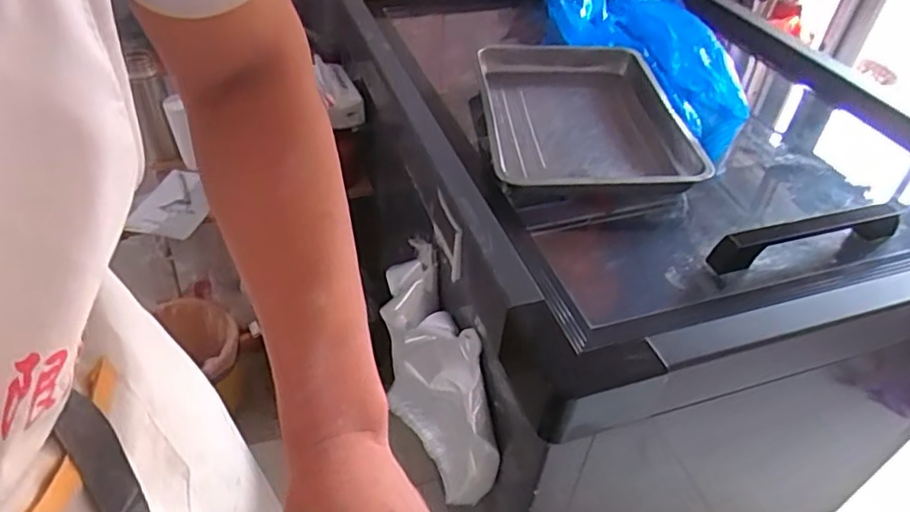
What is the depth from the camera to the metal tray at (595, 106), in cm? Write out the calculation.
Edge pixels: (490, 149), (704, 149)
True size across the view ~ 31.7 cm
Size in pixels = 704 - 490 = 214 px
Focal length ~ 610 px
Depth = focal length * true size / size in pixels = 610 * 31.7 / 214 = 90.4 cm
